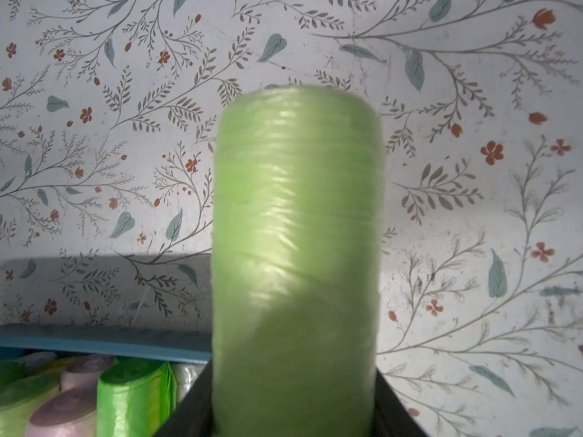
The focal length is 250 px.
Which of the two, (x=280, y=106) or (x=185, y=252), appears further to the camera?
(x=185, y=252)

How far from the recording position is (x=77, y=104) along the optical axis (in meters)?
0.273

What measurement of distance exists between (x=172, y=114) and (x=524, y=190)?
1.042 ft

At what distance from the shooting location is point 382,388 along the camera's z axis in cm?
7.9

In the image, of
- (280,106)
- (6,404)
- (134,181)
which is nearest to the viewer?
(280,106)

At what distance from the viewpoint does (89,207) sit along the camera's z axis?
0.264 m

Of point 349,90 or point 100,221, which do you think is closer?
point 349,90

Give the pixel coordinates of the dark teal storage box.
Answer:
(87,341)

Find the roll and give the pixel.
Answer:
(296, 227)

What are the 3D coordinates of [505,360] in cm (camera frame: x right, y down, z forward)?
(16.2, 10.0, 18.6)

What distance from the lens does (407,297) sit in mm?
201

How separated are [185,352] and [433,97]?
25.9 centimetres

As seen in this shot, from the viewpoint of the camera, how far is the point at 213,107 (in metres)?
0.241

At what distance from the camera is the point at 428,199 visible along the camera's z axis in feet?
0.656

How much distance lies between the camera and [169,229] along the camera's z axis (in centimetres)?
24.5

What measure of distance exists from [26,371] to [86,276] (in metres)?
0.083

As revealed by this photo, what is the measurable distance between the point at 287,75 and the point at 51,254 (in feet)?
1.013

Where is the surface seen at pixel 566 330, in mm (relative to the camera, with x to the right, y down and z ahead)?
(202, 76, 179)

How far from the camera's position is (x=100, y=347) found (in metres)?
0.172
